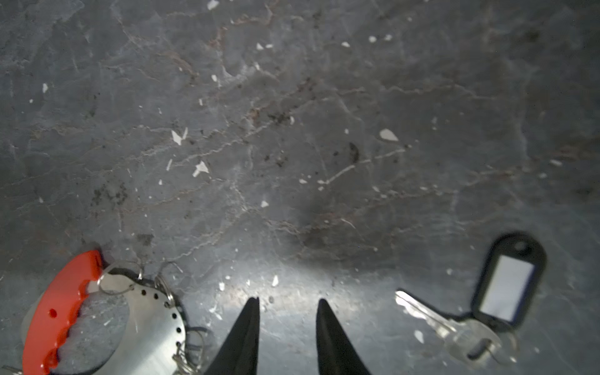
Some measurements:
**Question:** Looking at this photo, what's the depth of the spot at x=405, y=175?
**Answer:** About 11.1 centimeters.

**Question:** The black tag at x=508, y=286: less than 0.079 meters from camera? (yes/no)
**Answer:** No

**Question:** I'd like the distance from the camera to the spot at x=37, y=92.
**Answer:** It's about 15.3 centimeters away.

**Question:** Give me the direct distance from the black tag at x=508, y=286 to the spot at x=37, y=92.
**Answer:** Roughly 31.8 centimeters.

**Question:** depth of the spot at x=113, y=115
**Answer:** About 14.2 centimeters from the camera.

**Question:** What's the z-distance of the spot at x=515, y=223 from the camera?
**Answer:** About 10.4 centimeters.

